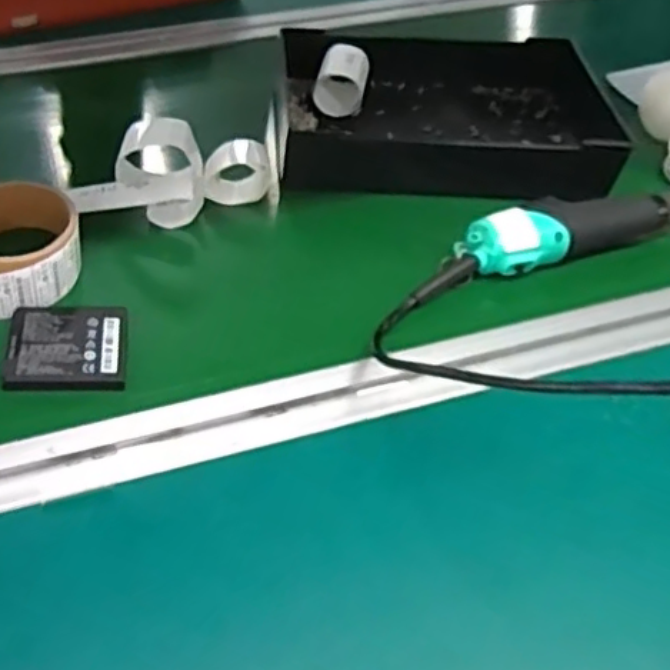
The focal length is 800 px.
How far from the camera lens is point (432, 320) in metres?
0.549

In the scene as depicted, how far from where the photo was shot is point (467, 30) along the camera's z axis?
82.4 cm

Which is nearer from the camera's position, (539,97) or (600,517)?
(600,517)

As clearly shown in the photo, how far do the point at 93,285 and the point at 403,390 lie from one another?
217 mm

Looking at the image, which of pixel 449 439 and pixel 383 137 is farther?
pixel 383 137

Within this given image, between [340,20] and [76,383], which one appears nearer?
[76,383]

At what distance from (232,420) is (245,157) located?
0.224m

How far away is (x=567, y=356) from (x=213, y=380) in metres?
0.227

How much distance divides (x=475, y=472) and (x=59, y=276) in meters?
0.277

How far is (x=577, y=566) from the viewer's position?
43.7 centimetres

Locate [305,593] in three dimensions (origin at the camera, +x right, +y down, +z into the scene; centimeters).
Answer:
(-1.8, 12.4, 40.5)

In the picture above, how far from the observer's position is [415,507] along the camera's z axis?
44.4 cm

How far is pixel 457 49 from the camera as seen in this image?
2.582ft

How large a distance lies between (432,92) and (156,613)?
0.519 m

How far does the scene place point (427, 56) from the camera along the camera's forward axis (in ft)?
2.541

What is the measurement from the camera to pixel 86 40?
2.436 ft

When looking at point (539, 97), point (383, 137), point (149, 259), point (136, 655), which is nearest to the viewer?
point (136, 655)

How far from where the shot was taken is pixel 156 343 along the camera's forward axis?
50.3 cm

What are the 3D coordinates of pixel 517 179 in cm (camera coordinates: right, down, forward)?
(14.3, -12.9, 68.4)

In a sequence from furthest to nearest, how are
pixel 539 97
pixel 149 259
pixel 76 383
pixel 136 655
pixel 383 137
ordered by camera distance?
1. pixel 539 97
2. pixel 383 137
3. pixel 149 259
4. pixel 76 383
5. pixel 136 655

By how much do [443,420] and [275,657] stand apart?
0.171m

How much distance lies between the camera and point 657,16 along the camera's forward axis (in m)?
1.864

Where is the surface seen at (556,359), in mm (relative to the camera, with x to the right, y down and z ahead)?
(135, 13, 549)
